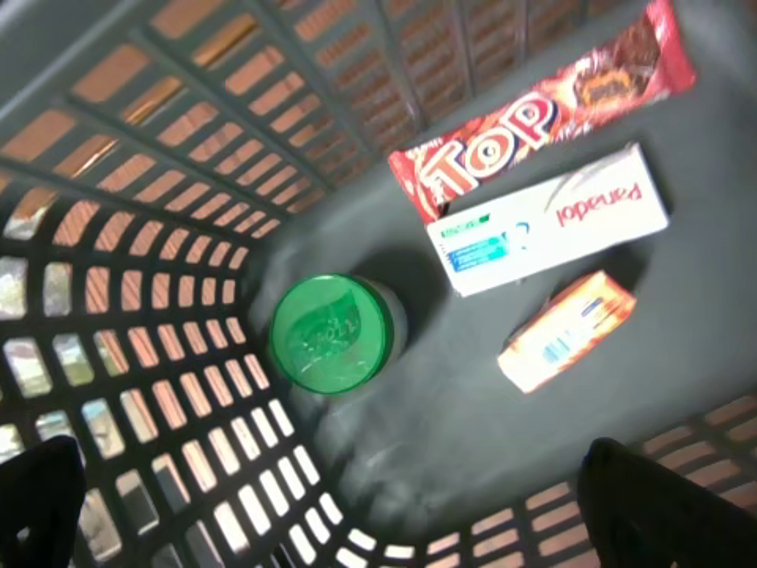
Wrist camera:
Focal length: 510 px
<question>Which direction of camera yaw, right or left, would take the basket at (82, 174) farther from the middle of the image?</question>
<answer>right</answer>
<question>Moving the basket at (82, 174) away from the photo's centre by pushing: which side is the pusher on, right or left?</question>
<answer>right</answer>
